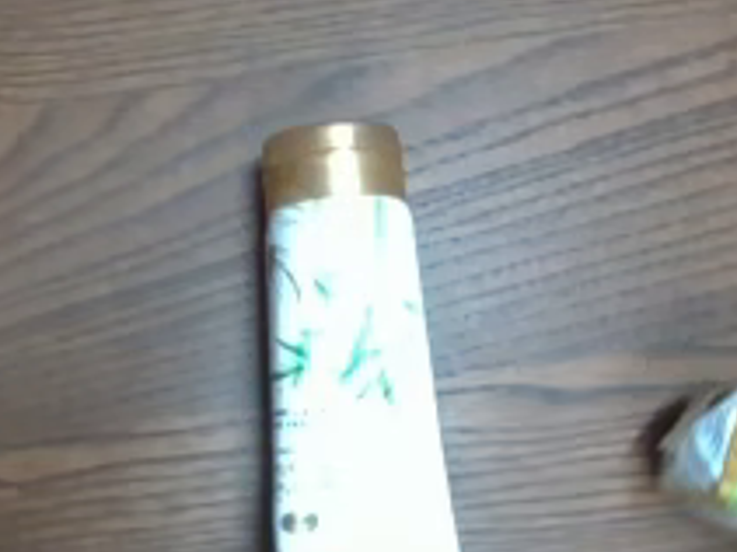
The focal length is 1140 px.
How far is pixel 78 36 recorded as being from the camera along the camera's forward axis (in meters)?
0.41

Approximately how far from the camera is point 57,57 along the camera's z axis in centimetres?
40.9

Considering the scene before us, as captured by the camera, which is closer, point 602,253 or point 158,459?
point 158,459

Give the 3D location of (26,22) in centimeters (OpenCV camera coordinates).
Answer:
(-12.6, -9.3, 40.9)

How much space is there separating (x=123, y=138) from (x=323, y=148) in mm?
79

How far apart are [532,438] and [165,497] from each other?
0.13 meters

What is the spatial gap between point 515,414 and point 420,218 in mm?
78

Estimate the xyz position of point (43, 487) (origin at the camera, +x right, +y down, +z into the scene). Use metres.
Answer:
(-0.113, 0.074, 0.383)

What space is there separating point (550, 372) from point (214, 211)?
133mm

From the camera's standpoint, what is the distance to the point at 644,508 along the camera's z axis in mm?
410

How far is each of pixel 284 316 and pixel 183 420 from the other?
2.32 inches

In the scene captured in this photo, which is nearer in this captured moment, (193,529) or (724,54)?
(193,529)

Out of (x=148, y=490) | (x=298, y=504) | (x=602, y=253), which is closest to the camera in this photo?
(x=298, y=504)

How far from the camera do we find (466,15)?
43.1 centimetres

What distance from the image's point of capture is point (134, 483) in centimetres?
38.8

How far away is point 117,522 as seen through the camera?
385mm

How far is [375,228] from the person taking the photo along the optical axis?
0.37 metres

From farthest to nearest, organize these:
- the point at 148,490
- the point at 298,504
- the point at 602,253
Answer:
the point at 602,253 → the point at 148,490 → the point at 298,504

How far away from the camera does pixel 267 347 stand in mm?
401

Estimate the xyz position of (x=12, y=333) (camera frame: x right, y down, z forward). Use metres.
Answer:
(-0.126, 0.020, 0.390)

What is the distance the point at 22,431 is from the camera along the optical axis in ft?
1.26

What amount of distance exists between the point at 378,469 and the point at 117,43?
7.21 inches
